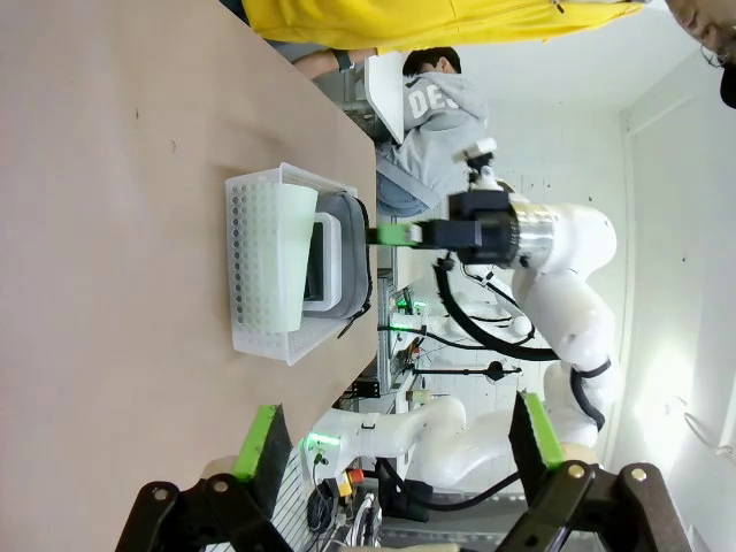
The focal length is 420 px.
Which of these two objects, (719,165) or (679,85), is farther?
(679,85)

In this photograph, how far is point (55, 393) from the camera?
221 millimetres

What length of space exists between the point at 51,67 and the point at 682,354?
3123 millimetres

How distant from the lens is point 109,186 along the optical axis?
273 millimetres

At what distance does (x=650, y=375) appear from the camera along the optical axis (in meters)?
2.654

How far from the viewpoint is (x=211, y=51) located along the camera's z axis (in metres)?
0.379

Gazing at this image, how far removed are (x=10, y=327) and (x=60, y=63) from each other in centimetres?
18.1

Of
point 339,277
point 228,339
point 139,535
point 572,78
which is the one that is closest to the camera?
point 139,535

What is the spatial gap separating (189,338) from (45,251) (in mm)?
182

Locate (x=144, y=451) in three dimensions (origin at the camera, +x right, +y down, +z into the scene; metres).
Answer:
(-0.192, 0.145, 0.302)

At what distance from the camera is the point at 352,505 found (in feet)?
3.751

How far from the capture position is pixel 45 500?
0.194 meters

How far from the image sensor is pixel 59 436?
8.61 inches

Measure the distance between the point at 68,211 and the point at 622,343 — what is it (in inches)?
150.64

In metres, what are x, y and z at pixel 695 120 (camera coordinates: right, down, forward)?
(2.040, -1.011, 1.886)

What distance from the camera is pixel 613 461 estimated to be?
314.2 cm

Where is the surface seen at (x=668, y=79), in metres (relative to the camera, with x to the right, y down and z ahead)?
(2.063, -1.389, 2.088)

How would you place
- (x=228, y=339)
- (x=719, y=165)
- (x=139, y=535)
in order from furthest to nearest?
(x=719, y=165) > (x=228, y=339) > (x=139, y=535)

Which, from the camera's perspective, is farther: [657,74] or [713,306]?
[657,74]

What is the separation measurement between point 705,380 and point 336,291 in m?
2.540

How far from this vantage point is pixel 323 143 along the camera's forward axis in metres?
0.718

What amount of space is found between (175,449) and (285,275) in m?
0.207

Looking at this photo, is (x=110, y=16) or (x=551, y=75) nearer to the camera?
(x=110, y=16)
